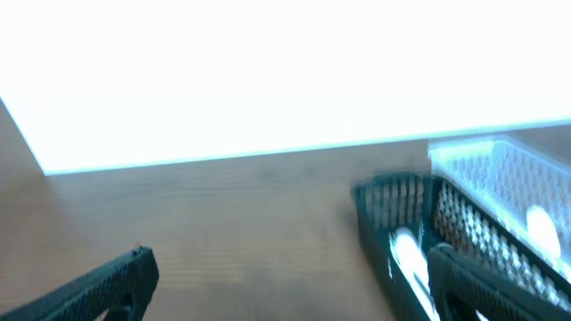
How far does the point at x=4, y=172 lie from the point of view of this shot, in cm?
The camera is 57.3 centimeters from the point at x=4, y=172.
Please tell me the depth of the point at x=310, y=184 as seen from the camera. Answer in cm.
Depth: 53.6 centimeters.
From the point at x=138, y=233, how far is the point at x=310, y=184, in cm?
It's about 29.8 centimeters.
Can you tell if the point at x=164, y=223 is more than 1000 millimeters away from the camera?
No.
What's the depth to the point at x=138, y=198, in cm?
Somewhere near 54.0 centimeters.
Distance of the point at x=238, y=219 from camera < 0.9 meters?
Yes.
